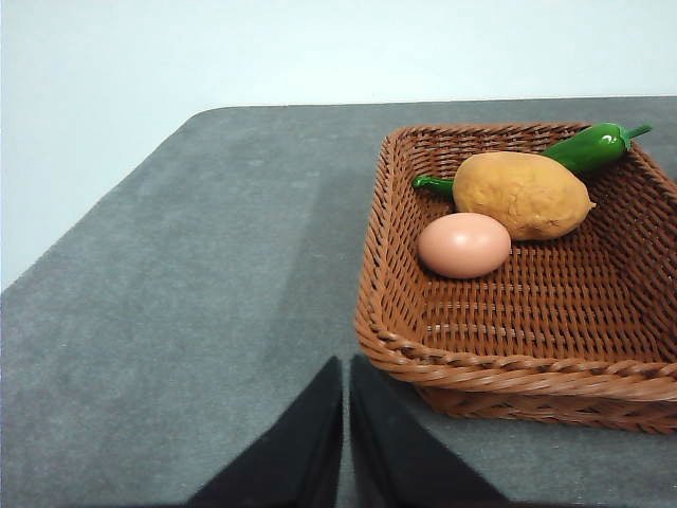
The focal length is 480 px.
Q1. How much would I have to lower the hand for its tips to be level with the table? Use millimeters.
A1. around 114 millimetres

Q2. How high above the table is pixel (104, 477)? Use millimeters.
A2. around 0 millimetres

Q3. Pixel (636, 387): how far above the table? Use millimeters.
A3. around 59 millimetres

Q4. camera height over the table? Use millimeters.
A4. around 207 millimetres

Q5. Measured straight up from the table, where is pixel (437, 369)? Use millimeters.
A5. around 59 millimetres

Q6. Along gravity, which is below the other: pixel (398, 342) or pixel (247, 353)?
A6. pixel (247, 353)

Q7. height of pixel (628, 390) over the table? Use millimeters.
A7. around 58 millimetres

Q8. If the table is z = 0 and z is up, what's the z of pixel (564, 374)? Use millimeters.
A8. around 59 millimetres

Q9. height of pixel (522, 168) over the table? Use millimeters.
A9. around 69 millimetres

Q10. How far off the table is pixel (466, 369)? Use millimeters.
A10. around 59 millimetres

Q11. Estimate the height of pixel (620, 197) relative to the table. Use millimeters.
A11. around 39 millimetres

